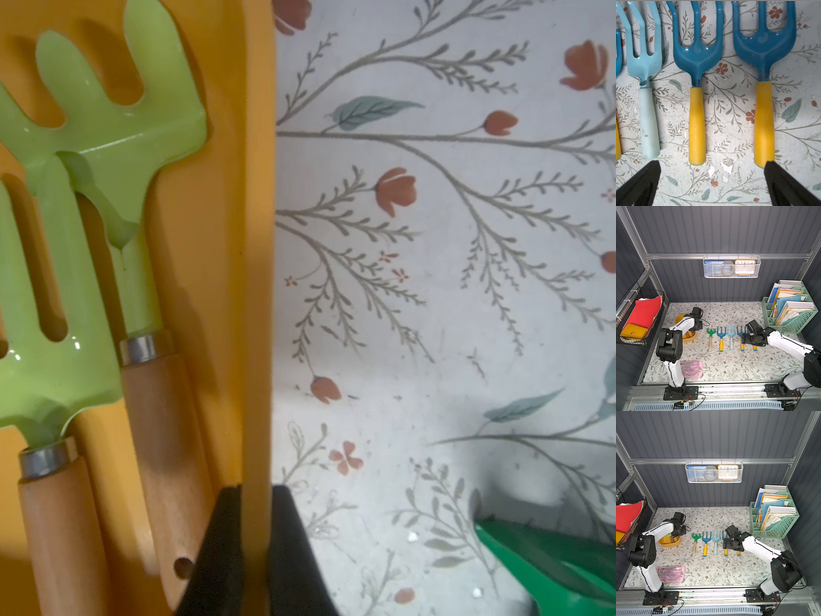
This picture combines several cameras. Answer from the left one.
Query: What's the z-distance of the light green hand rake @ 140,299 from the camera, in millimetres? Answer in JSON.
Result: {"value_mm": 110}
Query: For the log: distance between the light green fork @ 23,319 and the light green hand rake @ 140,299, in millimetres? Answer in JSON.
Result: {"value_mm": 47}
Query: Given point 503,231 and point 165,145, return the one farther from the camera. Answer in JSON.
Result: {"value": "point 503,231"}
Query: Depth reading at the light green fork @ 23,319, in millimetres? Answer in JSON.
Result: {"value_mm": 110}
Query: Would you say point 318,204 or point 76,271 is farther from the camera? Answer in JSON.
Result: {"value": "point 318,204"}
